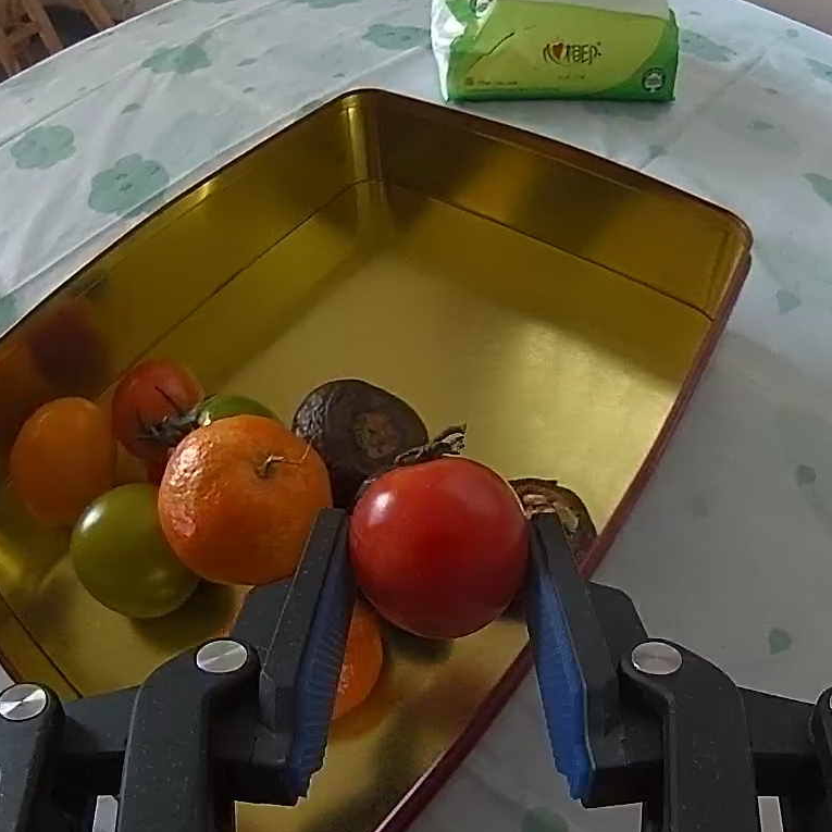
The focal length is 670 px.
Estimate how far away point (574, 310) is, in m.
0.246
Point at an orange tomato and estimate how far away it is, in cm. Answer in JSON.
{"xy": [60, 461], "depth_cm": 17.4}
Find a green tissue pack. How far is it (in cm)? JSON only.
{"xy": [531, 14], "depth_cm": 32.1}
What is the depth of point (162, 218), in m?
0.216
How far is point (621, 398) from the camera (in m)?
0.219
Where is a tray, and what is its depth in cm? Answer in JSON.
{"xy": [531, 289], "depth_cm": 25.4}
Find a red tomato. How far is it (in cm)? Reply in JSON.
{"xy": [441, 530], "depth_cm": 10.2}
